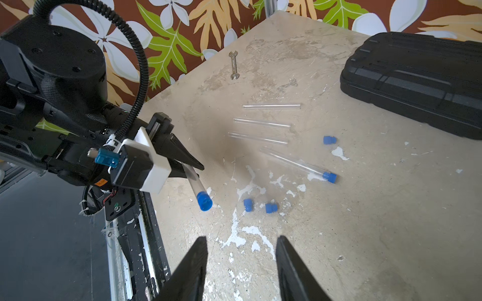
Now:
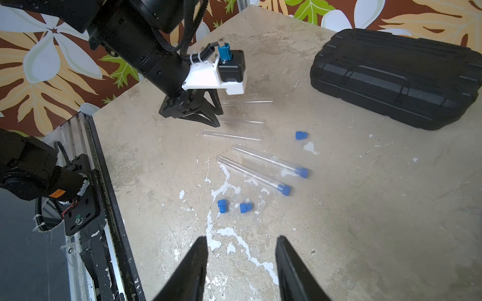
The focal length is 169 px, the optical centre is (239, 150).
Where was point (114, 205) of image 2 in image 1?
[147, 197]
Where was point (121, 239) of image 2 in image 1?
[152, 228]
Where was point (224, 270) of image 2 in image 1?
[248, 266]
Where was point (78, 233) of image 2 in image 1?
[116, 219]
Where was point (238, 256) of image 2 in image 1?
[263, 255]
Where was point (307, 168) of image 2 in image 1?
[335, 174]
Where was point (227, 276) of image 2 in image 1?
[251, 273]
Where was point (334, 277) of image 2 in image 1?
[363, 286]
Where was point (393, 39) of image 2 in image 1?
[435, 42]
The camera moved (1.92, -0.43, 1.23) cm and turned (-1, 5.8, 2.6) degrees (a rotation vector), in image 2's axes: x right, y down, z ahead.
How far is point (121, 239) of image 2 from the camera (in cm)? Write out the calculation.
In image 1: (152, 228)
Lens distortion: small, but non-square pixels can throw off triangulation
Estimated depth ≈ 33.6 cm
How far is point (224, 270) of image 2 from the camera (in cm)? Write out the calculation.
In image 1: (248, 266)
Lens distortion: small, but non-square pixels can throw off triangulation
Estimated depth ≈ 26.9 cm
